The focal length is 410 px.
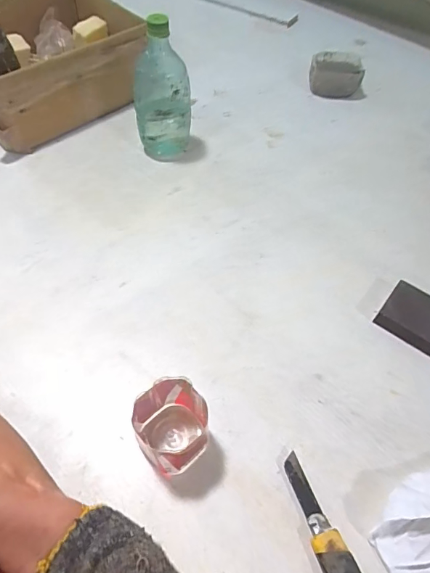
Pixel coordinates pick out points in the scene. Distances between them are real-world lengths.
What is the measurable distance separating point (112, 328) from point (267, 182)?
1.146 feet

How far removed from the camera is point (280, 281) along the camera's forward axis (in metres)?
0.576

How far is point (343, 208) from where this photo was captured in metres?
0.662

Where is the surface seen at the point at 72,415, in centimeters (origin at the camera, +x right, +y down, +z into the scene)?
(-15.6, 14.3, 45.3)

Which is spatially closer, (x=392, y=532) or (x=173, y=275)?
(x=392, y=532)

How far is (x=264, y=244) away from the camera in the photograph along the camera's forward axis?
606 millimetres

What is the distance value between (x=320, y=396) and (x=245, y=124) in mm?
533

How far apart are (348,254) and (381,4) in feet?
2.742

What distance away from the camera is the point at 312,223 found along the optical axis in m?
0.638

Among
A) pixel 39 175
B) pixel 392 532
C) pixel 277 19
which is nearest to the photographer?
pixel 392 532

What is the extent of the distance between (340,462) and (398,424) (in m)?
0.083

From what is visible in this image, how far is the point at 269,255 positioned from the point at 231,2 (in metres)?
0.822

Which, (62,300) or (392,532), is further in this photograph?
(62,300)

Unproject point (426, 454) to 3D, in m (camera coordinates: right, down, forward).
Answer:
(0.230, 0.183, 0.448)

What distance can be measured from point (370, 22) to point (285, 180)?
2.277ft

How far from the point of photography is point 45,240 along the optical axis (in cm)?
58.6

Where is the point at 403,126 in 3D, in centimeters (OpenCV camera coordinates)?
(36.8, -31.3, 80.4)

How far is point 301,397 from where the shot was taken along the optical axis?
1.573 ft

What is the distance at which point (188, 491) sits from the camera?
0.417 metres

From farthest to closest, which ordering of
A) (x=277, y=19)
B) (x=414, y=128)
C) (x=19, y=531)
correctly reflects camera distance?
(x=277, y=19)
(x=414, y=128)
(x=19, y=531)

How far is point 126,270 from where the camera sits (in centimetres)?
57.1

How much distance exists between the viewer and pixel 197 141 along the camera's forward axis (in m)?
0.735

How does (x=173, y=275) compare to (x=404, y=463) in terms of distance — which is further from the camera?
(x=173, y=275)
